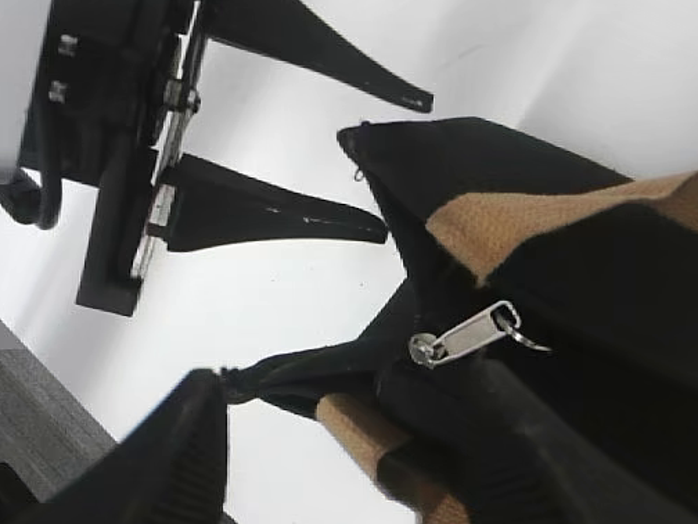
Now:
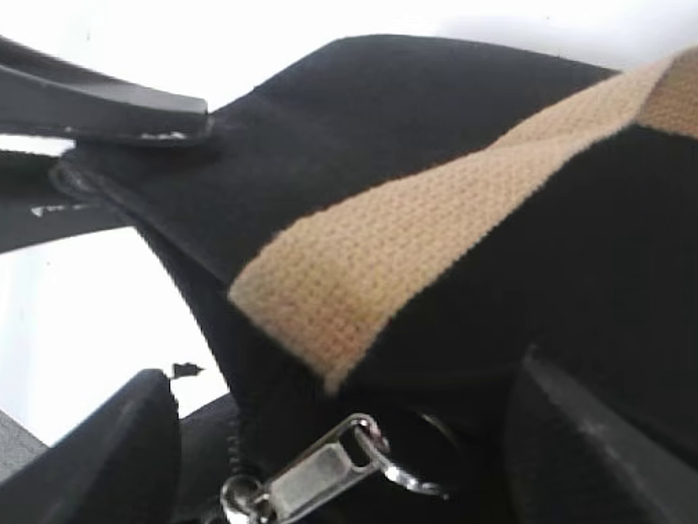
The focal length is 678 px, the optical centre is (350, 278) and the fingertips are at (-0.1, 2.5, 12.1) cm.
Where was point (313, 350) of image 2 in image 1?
[472, 258]
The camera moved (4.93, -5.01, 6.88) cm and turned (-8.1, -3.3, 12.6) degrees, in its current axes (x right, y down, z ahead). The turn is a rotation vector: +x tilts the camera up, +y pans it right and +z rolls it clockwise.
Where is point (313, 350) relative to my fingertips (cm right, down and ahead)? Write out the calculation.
Match in image 1: (472, 258)
Lens distortion: small
Corrected for the turn = (472, 258) rotated by (8.1, 3.3, -12.6) degrees = (497, 129)
Disparity in y = 129 − 350 = -221 px
Pixels from centre = 129 − 278 = -149 px
Depth = (focal length × move down − pixels from centre × move ahead) / disparity = (678 × (-5.01) − (-149) × 6.88) / (-221) = (-3396.78 − (-1025.12)) / (-221) = -2371.66 / (-221) = 10.7 cm
Right of the camera = (x − centre x) × depth / focal length = (313 − 350) × 10.7 / 678 = -0.6 cm
Down from the camera = (y − centre y) × depth / focal length = (350 − 278) × 10.7 / 678 = 1.1 cm
Offset = (right, down, depth) − fingertips = (-0.6, 1.1, 10.7) − (-0.1, 2.5, 12.1) = (-0.5, -1.4, -1.4) cm
Would closing now pinch that exact spot? no
